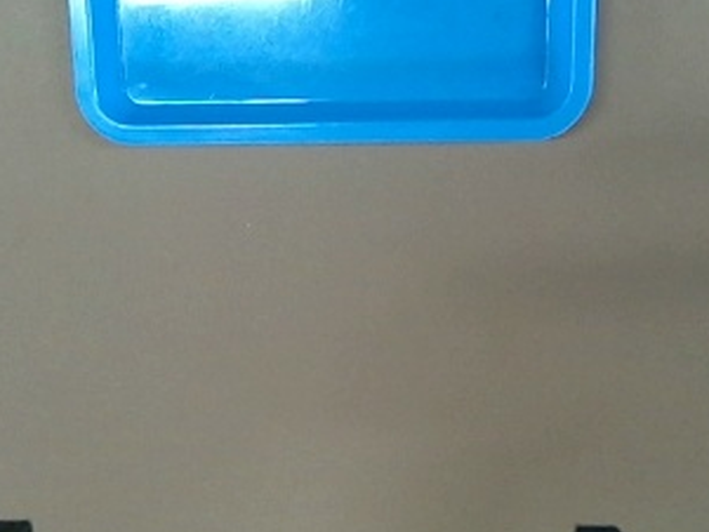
[request] How far into the scene is point <347, 507>, counting from the camera?
[reply] 68.4 centimeters
[request] What's the range from the camera to point <502, 283>?
[reply] 63.6 centimeters
[request] What distance is point <128, 20> from the camera at?
[reply] 60.3 centimeters
[request] For this image, is point <241, 142> less than 42 centimeters away from the camera?
[reply] No
